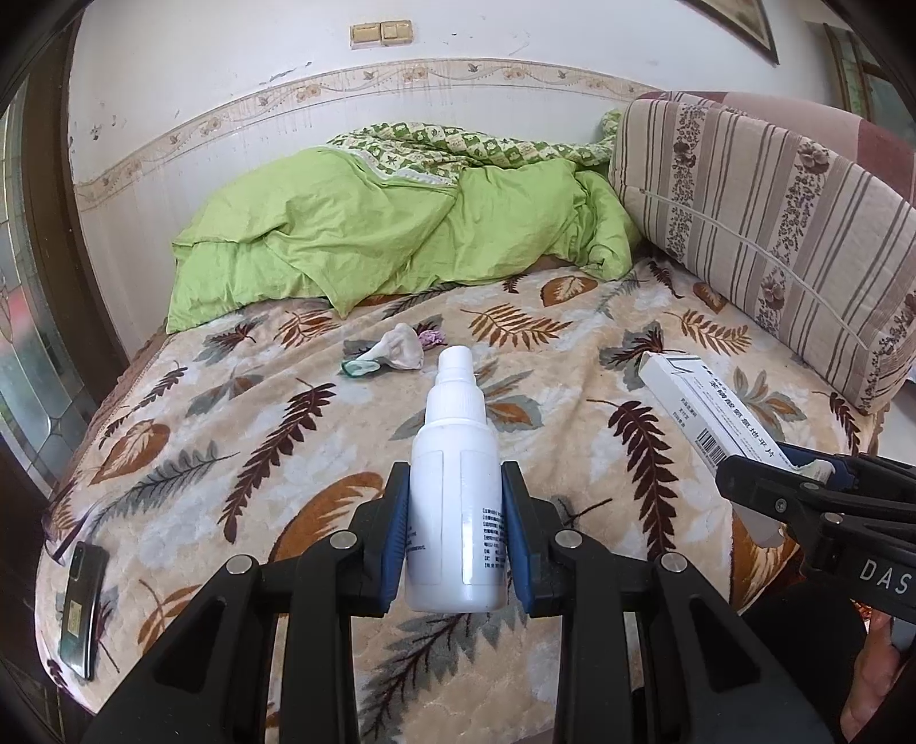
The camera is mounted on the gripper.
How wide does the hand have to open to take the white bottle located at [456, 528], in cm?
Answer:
about 2.7 cm
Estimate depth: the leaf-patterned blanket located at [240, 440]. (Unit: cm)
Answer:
about 34.6 cm
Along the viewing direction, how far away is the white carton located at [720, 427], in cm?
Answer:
about 12.8 cm
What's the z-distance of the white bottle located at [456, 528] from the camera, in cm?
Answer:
about 9.0 cm
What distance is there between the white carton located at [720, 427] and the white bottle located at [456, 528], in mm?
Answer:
about 128 mm
